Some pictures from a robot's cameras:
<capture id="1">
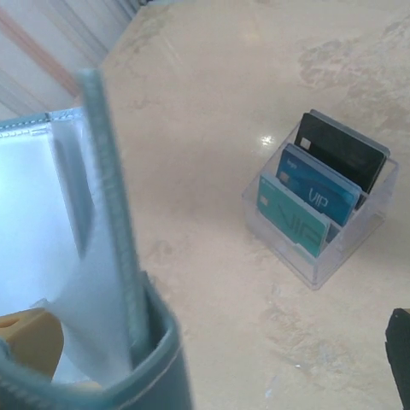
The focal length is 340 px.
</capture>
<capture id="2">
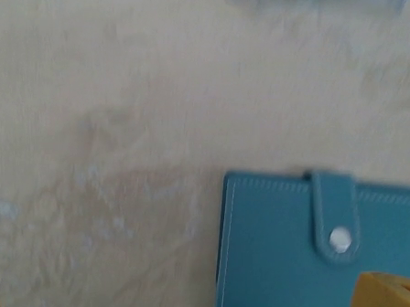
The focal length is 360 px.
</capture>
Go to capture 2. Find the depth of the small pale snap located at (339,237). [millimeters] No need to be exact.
about 162 mm
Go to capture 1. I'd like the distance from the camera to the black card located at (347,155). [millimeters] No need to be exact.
about 286 mm
